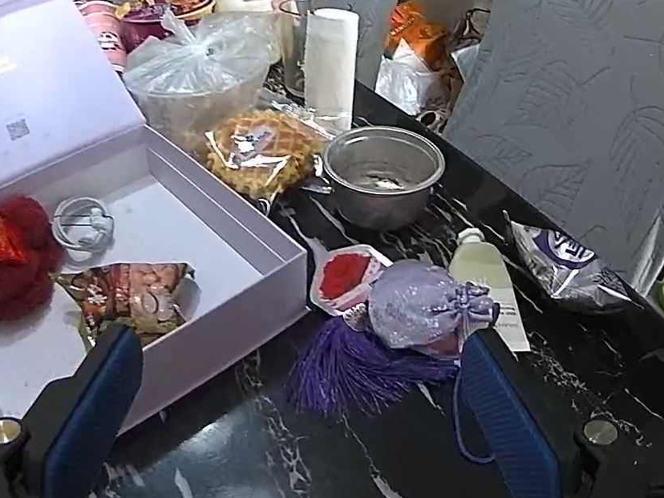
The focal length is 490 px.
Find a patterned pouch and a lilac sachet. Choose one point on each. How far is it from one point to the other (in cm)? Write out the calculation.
Patterned pouch: pixel (131, 293), depth ≈ 29.1 cm
Lilac sachet: pixel (420, 309), depth ≈ 28.6 cm
Difference in the image plane ≈ 17.8 cm
Depth difference = 29.1 - 28.6 = 0.5 cm
Straight-line distance = √(difference in the image plane² + depth difference²) = √(17.8² + 0.5²) = 17.8 cm
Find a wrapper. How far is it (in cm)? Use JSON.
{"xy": [348, 273], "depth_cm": 34.9}
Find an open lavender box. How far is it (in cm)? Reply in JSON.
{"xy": [220, 249], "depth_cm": 38.0}
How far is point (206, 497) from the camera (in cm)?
22.9
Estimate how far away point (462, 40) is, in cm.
193.5
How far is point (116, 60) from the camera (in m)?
0.555
